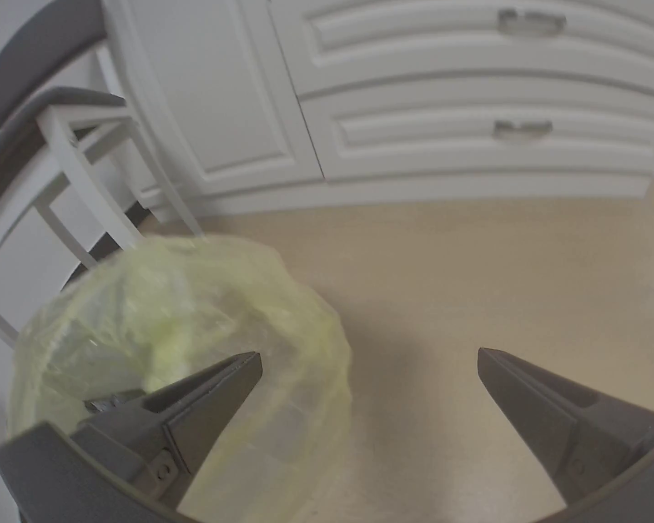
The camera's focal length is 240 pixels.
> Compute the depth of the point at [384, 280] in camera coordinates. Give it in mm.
379 mm.
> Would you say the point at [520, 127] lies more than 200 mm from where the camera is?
Yes.
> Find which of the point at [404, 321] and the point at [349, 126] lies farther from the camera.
The point at [349, 126].
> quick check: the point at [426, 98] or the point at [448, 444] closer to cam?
The point at [448, 444].
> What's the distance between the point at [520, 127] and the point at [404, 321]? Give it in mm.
385 mm.
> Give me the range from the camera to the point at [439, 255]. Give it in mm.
373 mm.
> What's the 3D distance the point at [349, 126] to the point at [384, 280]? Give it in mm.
285 mm.
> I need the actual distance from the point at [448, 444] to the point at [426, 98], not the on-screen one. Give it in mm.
484 mm.
